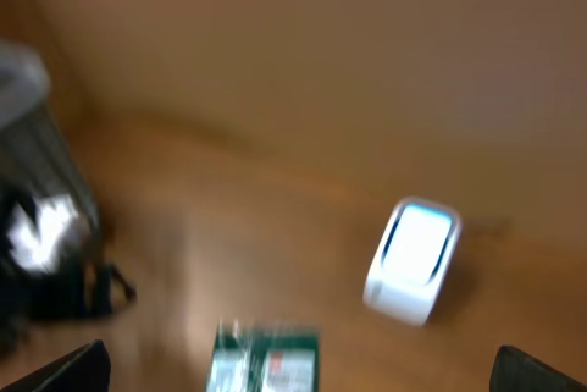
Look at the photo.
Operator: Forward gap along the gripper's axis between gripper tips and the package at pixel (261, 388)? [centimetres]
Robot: 29.3 centimetres more.
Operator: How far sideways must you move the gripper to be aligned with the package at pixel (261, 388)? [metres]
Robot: For the package at pixel (261, 388): 0.050 metres left.
